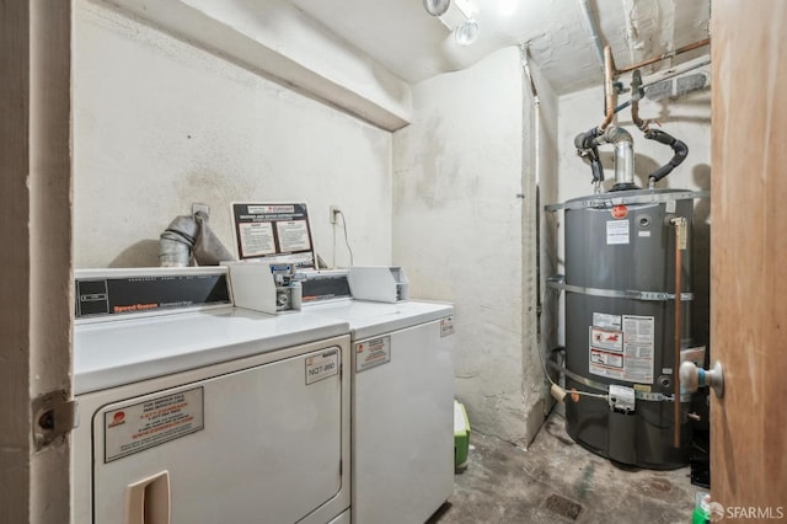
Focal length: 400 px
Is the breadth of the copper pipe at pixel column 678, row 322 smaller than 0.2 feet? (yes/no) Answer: yes
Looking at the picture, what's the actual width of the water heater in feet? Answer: 2.0 feet
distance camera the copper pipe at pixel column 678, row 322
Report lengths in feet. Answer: 6.1 feet
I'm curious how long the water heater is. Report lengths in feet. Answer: 4.4 feet
